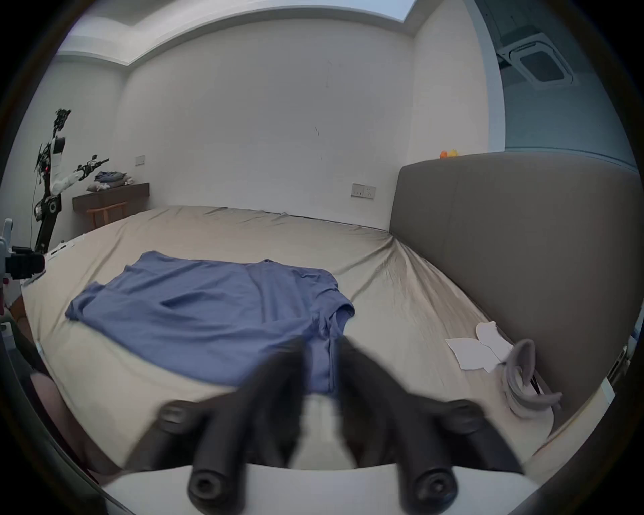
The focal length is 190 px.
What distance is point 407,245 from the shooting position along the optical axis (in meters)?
1.037

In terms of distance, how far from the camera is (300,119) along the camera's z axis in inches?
44.70

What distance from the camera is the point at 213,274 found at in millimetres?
472

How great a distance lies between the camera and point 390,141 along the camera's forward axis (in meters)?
1.180

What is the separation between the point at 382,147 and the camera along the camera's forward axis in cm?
120.1

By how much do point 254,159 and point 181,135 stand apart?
0.788 metres

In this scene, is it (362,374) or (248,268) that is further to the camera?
(248,268)

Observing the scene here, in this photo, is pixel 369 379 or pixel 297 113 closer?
pixel 369 379

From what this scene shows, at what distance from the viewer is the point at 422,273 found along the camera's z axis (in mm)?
667

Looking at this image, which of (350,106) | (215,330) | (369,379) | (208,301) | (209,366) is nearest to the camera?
(369,379)

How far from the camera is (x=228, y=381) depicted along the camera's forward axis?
0.691ft

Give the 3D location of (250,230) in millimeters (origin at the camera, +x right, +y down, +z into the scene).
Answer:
(-353, -137, 897)

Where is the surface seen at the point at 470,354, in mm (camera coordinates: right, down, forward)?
(312, 203, 286)

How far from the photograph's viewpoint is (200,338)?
0.266 m

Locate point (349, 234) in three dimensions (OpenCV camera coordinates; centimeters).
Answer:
(15.9, -13.7, 108.1)

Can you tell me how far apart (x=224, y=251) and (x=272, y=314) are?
1.312 ft

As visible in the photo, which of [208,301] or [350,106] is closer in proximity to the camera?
[208,301]

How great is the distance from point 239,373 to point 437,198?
3.046ft

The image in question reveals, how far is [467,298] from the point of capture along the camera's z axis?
49.3cm

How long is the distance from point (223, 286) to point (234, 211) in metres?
1.048

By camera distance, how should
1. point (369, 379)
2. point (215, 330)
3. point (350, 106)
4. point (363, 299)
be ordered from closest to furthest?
point (369, 379) < point (215, 330) < point (363, 299) < point (350, 106)

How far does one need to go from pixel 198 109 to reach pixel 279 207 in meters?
1.168

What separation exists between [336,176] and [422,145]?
0.640 meters
